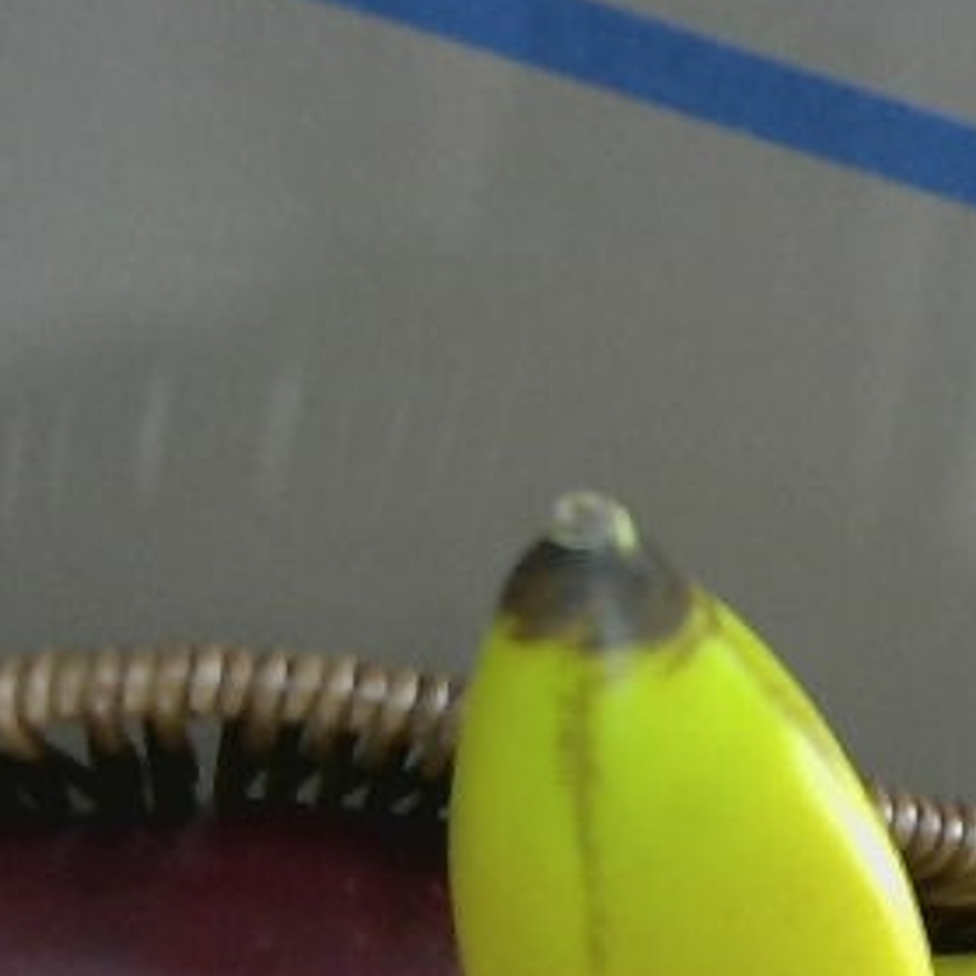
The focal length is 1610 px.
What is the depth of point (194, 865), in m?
0.164
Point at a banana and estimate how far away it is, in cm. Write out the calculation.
Pixel: (694, 956)
Opposite edges: (454, 894), (881, 820)
Size in the image = sqrt((881 - 454)^2 + (894 - 820)^2) = 433 px
Physical size: about 3.1 cm
Distance from the camera = focal length * physical size / size in the image = 1610 * 3.1 / 433 = 11.5 cm
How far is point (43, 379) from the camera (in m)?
0.195
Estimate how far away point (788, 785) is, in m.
0.109
